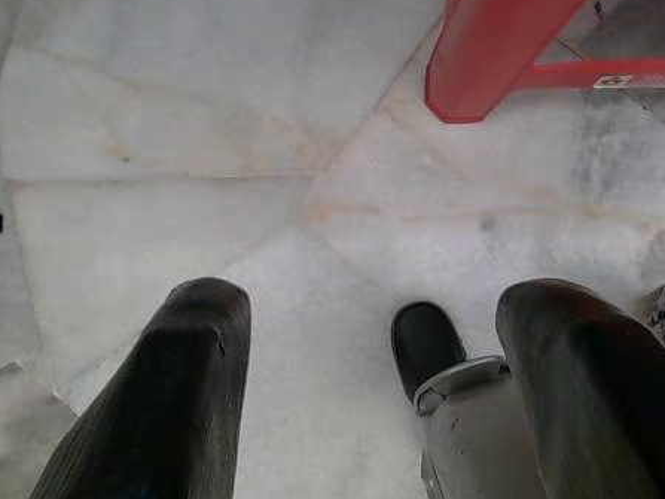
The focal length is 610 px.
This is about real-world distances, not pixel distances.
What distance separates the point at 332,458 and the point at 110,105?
1.450ft

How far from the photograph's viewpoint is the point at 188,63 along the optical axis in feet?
2.159

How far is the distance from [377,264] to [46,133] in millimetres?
382

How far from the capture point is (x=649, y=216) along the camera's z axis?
62.6 centimetres

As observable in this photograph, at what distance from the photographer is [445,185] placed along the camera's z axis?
0.638 metres

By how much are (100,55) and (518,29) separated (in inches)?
17.79

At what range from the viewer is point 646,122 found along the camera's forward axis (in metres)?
0.627

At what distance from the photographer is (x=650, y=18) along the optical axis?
2.051ft

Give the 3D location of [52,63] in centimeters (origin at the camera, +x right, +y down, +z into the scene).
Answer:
(-29.9, -19.9, 66.7)

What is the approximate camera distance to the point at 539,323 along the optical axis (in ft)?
0.285

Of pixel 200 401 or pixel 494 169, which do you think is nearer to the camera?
pixel 200 401

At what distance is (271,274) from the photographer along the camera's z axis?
0.647 m

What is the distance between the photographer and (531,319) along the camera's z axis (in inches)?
3.56

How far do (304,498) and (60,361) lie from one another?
11.71 inches

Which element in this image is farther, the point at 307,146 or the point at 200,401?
the point at 307,146

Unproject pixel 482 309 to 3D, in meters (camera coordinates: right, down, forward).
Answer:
(0.158, 0.063, 0.633)

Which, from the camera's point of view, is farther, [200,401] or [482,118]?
[482,118]

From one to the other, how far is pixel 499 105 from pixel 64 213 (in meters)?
0.473

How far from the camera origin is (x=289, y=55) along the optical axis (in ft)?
2.137

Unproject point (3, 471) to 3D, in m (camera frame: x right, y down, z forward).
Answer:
(-0.352, 0.239, 0.656)

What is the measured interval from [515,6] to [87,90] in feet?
1.529
